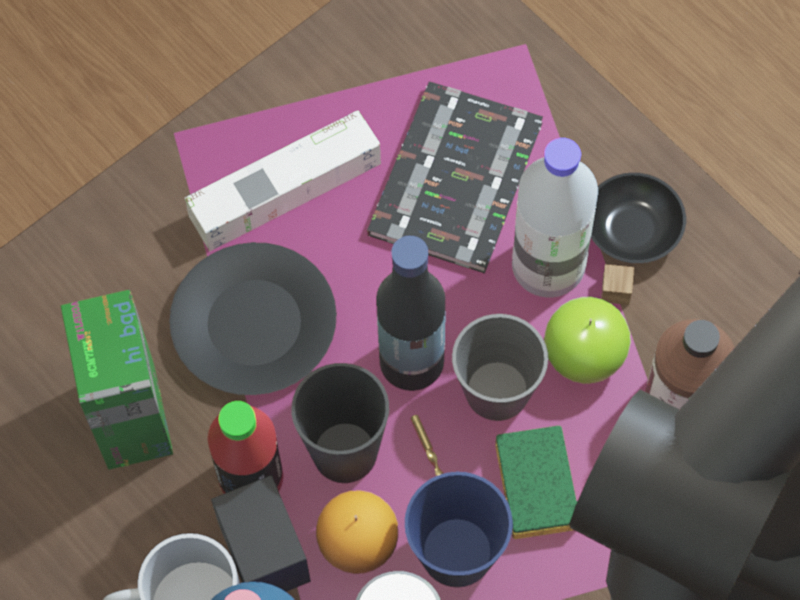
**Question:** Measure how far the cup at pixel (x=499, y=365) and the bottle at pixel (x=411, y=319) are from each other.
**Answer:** About 17 cm apart.

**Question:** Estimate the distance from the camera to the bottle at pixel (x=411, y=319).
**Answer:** Depth: 172 cm.

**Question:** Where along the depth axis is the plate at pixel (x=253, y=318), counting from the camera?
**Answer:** Close to 188 cm.

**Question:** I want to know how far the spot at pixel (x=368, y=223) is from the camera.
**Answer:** About 192 cm from the camera.

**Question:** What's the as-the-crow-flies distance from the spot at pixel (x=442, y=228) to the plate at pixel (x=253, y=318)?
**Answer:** Straight line: 20 cm.

